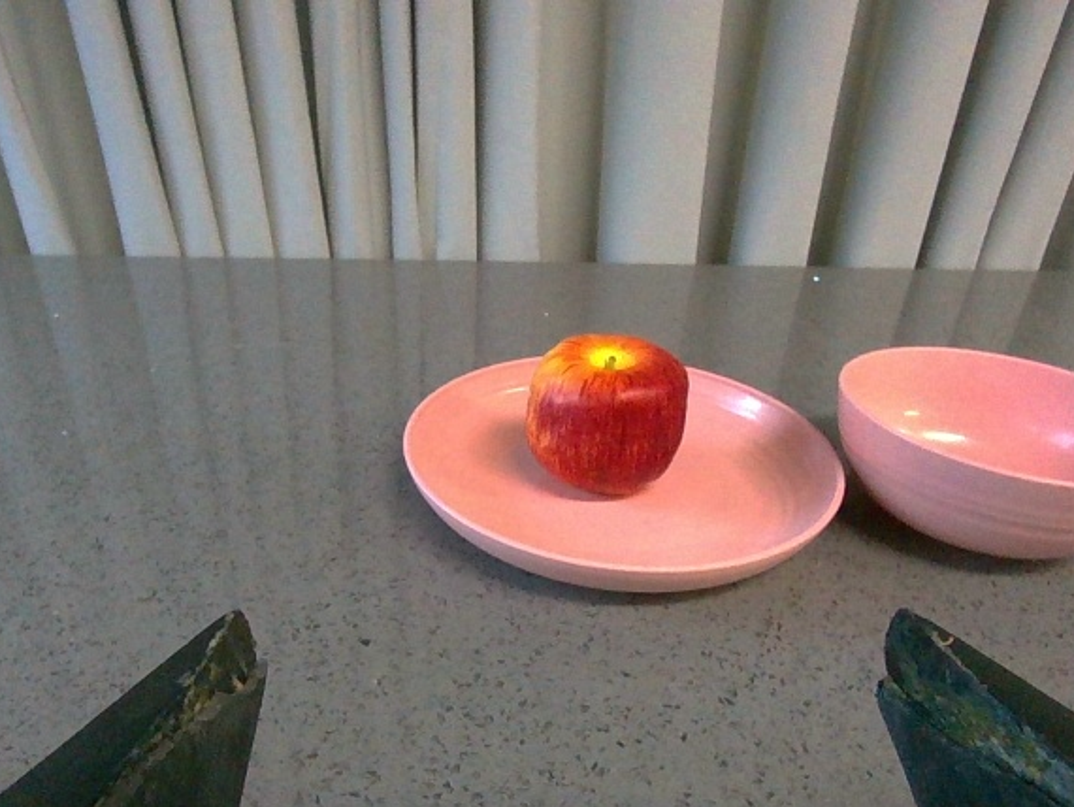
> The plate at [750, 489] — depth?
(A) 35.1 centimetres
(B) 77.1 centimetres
(A) 35.1 centimetres
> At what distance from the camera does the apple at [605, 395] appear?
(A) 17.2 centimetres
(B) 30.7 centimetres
(B) 30.7 centimetres
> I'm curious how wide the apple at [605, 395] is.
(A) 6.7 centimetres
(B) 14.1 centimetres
(A) 6.7 centimetres
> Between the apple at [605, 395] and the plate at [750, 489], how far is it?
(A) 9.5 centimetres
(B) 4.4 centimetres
(A) 9.5 centimetres
